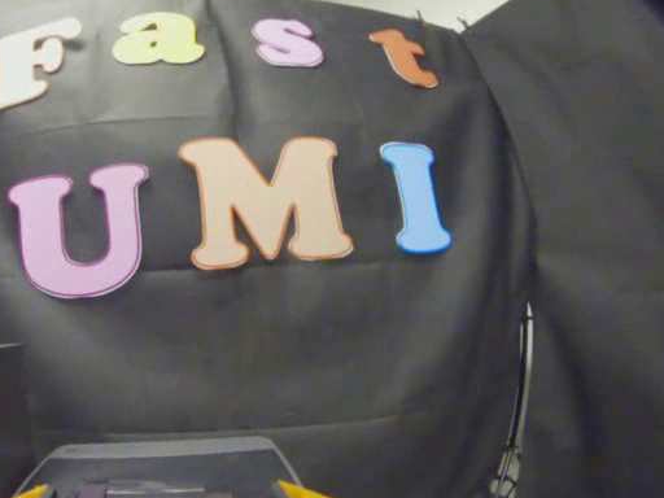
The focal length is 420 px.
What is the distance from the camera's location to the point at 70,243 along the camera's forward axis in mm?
622

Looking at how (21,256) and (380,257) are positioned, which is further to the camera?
(380,257)

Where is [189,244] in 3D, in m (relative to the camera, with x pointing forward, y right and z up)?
(0.681, -0.234, 0.011)

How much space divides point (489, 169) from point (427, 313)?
0.43 meters

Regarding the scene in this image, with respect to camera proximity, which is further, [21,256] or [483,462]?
[483,462]

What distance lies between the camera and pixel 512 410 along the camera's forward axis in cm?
86.0

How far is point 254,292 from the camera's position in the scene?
718 millimetres

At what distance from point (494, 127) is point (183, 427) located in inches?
41.76

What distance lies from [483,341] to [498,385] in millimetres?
120

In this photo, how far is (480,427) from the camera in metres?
0.83

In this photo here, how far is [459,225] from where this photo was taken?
35.35 inches

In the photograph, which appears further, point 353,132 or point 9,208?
point 353,132

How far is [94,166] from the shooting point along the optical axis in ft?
2.15

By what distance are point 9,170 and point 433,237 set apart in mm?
830

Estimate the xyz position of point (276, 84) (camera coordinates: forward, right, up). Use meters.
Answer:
(0.814, -0.081, 0.384)

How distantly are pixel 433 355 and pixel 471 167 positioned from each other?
1.577 ft

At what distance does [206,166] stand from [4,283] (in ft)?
1.42

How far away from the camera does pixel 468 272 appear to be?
872 mm

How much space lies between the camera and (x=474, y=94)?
1027mm

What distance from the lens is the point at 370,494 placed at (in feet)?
2.35

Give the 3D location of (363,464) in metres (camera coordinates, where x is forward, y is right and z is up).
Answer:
(0.721, 0.093, -0.454)
